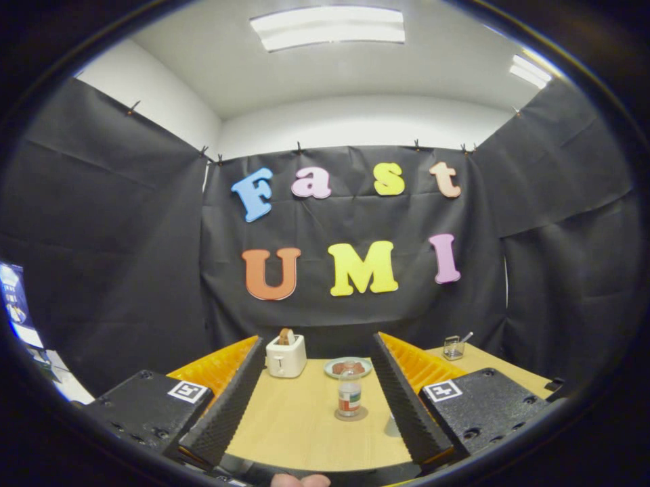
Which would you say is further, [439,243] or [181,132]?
[181,132]

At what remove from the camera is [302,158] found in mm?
1372

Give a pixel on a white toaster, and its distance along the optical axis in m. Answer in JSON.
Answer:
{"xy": [286, 356], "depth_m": 0.720}

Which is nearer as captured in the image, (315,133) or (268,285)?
(268,285)

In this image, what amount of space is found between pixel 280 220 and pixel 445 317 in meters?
1.106

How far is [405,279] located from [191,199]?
1.321 metres

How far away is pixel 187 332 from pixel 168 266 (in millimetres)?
405

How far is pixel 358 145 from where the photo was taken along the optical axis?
141.0cm

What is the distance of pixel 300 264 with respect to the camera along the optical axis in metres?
1.133

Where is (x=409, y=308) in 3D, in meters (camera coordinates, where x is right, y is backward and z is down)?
(0.437, -1.041, 0.376)

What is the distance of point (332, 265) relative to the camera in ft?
3.704

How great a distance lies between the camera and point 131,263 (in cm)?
71.6

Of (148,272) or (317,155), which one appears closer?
(148,272)

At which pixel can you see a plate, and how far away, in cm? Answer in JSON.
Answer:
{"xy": [329, 368], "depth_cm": 78.4}

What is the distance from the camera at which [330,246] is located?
1.165m

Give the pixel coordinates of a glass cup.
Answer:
(453,348)

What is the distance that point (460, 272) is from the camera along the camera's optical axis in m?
1.088

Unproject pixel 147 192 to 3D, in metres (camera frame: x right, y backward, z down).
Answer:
(-0.888, -0.824, -0.310)

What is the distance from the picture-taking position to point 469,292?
1.049 metres

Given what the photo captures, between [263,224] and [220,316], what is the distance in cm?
64.6

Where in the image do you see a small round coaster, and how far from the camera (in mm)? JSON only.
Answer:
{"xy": [350, 415], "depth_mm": 428}
